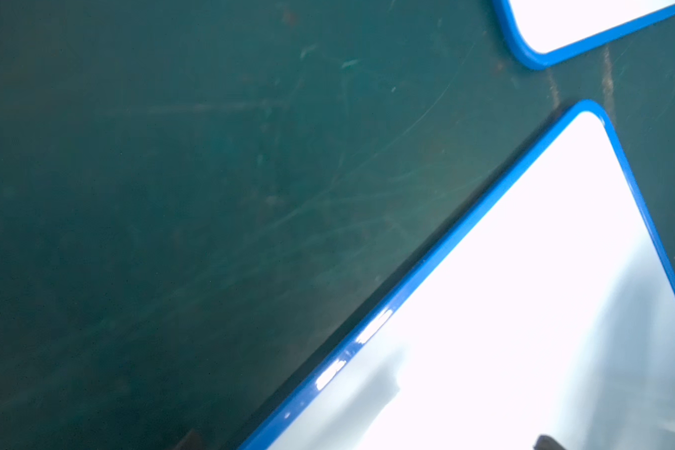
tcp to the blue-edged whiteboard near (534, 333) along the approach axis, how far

Around 58 millimeters to go.

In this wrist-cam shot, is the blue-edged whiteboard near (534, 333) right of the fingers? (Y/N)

Y

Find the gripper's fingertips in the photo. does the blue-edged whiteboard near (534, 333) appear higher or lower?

The blue-edged whiteboard near (534, 333) is higher in the photo.

